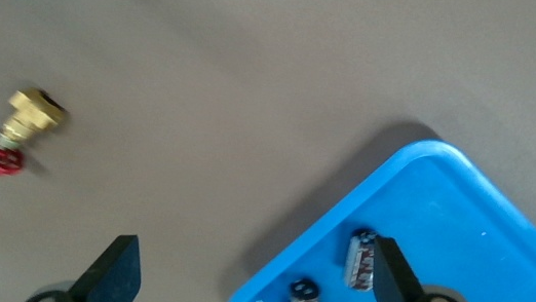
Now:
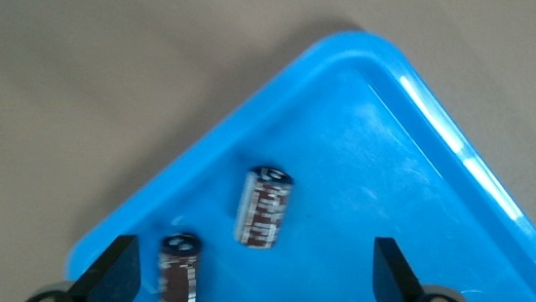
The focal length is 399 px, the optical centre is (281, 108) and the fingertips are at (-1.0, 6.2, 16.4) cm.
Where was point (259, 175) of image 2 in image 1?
[360, 238]
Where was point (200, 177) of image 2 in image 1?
[320, 244]
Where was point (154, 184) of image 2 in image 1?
[289, 252]
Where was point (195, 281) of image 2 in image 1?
out of view
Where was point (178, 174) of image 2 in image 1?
[306, 245]
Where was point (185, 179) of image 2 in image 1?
[311, 248]
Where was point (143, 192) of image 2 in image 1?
[281, 258]
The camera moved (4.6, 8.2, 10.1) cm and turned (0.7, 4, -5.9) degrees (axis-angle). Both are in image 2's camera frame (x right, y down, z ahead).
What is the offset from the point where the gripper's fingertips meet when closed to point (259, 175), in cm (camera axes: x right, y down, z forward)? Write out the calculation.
Match in image 1: (360, 238)
Lens distortion: small
Corrected for the turn = (360, 238) rotated by (-0.7, -4, 5.9) degrees = (318, 248)
Disparity in y = 248 − 175 = 73 px
Pixels from centre = 248 − 108 = 140 px
Depth = (focal length × move down − pixels from centre × move ahead) / disparity = (399 × 8.2 − 140 × 10.1) / 73 = (3271.8 − 1414) / 73 = 1857.8 / 73 = 25.4 cm
Right of the camera = (x − centre x) × depth / focal length = (259 − 281) × 25.4 / 399 = -1.4 cm
Down from the camera = (y − centre y) × depth / focal length = (175 − 108) × 25.4 / 399 = 4.3 cm
Offset = (right, down, depth) − fingertips = (-1.4, 4.3, 25.4) − (-1.0, 6.2, 16.4) = (-0.4, -1.9, 9.0) cm
Would closing now pinch that exact spot? no
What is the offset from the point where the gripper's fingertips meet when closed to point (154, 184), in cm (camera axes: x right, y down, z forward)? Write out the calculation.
Match in image 1: (289, 252)
Lens distortion: small
Corrected for the turn = (289, 252) rotated by (-0.7, -4, 5.9) degrees = (246, 256)
Disparity in x = 246 − 154 = 92 px
Pixels from centre = 246 − 281 = -35 px
Depth = (focal length × move right − pixels from centre × move ahead) / disparity = (399 × 4.6 − (-35) × 10.1) / 92 = (1835.4 − (-353.5)) / 92 = 2188.9 / 92 = 23.8 cm
Right of the camera = (x − centre x) × depth / focal length = (154 − 281) × 23.8 / 399 = -7.6 cm
Down from the camera = (y − centre y) × depth / focal length = (184 − 108) × 23.8 / 399 = 4.5 cm
Offset = (right, down, depth) − fingertips = (-7.6, 4.5, 23.8) − (-1.0, 6.2, 16.4) = (-6.6, -1.7, 7.4) cm
Would closing now pinch that exact spot? no
